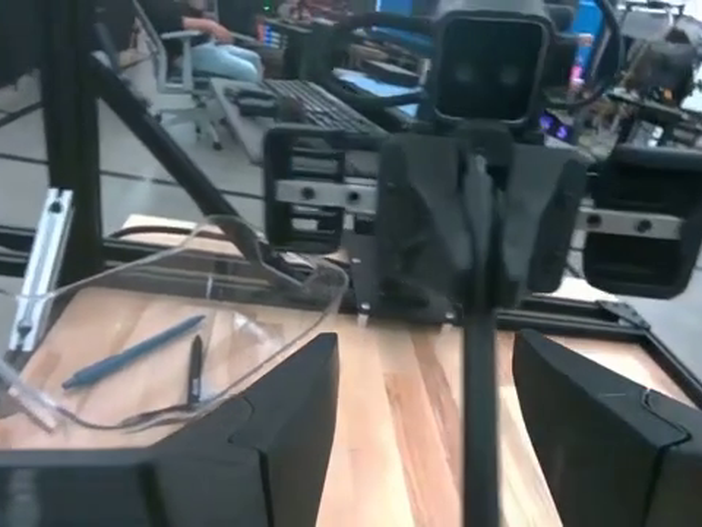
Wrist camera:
side-to-side offset of the black pen at (196, 357) from fingertips
Roughly is fine.
Left 187 mm.
How far off is the black pen at (196, 357) from whoever took this picture? Roughly is fine.
449 mm.
As viewed from the wrist camera, by how much is the black pen at (196, 357) above or below the gripper's line? Roughly is fine.
Down 185 mm.
